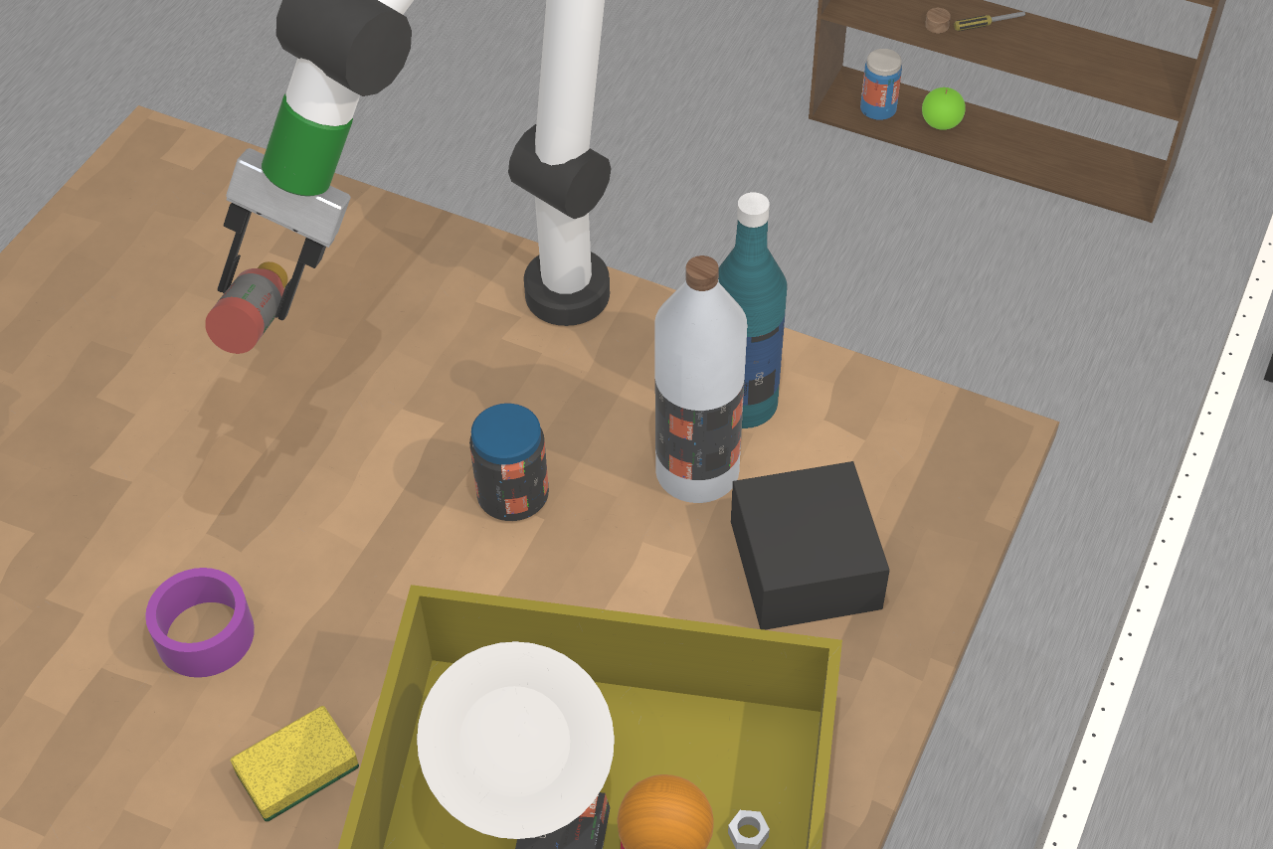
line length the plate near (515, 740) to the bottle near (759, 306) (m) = 0.49
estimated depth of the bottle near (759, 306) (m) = 1.79
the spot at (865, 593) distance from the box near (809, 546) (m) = 0.07
